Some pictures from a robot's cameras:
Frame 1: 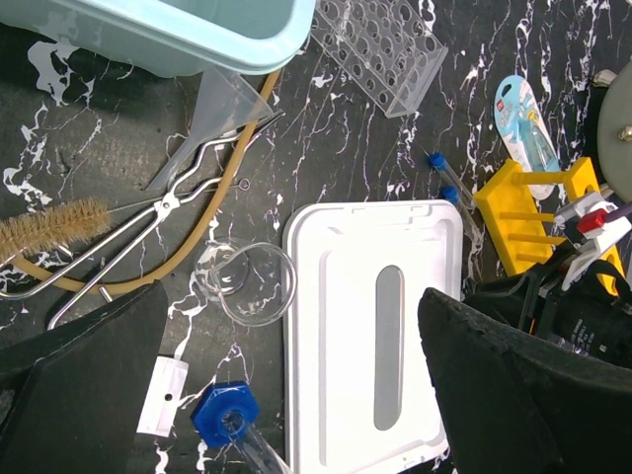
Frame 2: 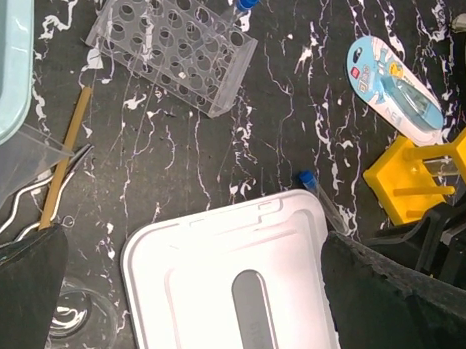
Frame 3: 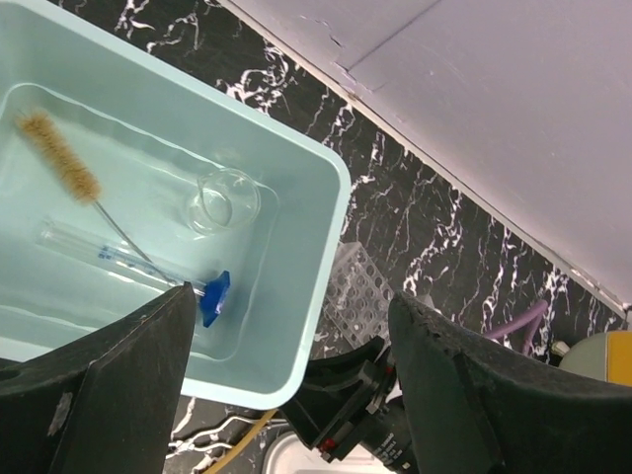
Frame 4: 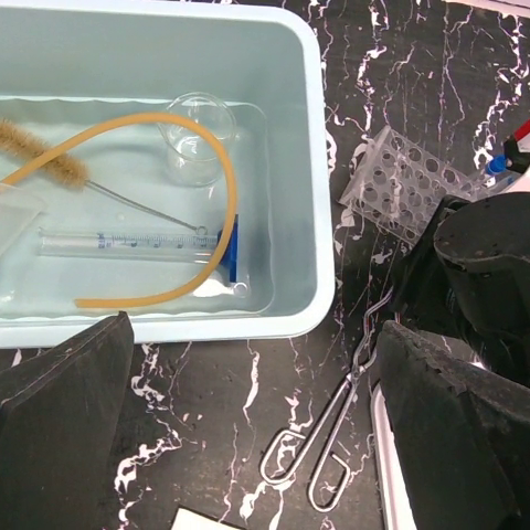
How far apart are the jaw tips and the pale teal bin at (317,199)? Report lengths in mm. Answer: 164 millimeters.
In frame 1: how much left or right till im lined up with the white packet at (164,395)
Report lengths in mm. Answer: Left: 98 millimeters.
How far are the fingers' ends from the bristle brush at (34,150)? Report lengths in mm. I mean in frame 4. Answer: 338 millimeters.
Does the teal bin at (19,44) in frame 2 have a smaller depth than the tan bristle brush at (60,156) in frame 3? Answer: Yes.
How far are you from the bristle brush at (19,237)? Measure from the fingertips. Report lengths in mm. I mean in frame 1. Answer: 196 millimeters.
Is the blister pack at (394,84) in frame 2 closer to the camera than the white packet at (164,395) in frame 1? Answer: No.
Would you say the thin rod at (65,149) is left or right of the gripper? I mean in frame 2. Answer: Left.
